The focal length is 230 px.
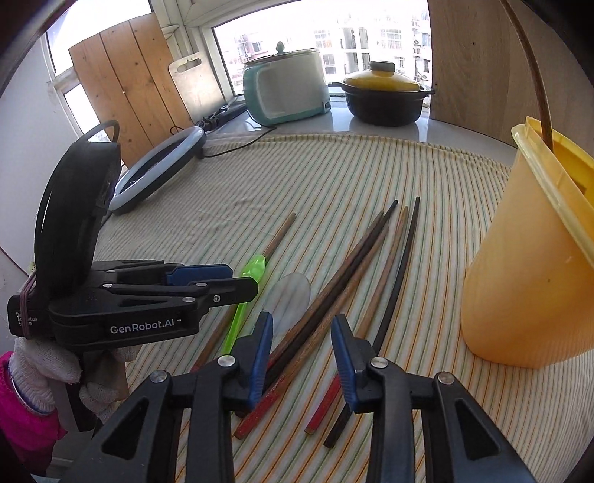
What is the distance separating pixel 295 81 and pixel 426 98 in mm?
277

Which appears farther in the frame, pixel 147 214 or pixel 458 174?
pixel 147 214

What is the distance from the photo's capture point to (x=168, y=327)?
0.301 feet

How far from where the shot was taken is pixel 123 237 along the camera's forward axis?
0.940 ft

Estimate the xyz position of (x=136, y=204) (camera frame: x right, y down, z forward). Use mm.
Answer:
(-275, -91, 307)

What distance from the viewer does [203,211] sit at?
0.895ft

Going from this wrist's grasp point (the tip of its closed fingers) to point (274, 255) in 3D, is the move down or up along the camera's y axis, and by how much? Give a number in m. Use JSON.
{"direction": "up", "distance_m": 0.040}

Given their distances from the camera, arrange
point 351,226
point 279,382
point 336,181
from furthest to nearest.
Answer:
point 336,181 → point 351,226 → point 279,382

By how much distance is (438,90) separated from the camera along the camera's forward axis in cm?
30.0

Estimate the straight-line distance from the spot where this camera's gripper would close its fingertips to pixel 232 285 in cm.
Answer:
5.6

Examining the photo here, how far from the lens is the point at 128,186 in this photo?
393mm

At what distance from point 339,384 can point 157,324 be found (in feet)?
0.382

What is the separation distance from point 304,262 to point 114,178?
0.175 metres

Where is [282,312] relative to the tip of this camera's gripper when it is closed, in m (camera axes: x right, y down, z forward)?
(-0.014, 0.006, 0.049)

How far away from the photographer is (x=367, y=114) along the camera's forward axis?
0.341 metres

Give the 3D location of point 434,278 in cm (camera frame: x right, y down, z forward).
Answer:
(11.5, 1.6, 16.8)

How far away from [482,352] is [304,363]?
0.434 feet

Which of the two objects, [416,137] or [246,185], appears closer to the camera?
[246,185]

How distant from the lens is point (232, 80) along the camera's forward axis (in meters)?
0.558

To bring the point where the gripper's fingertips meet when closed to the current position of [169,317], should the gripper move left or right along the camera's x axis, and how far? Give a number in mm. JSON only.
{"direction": "left", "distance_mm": 61}

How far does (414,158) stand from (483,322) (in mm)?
246

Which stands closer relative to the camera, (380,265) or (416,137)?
(380,265)

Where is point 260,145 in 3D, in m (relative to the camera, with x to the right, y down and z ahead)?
(-0.064, -0.190, 0.347)

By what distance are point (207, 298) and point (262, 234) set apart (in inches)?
4.49

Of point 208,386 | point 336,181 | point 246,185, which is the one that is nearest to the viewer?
point 208,386

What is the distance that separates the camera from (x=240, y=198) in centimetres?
27.3

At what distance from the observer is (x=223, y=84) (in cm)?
54.8
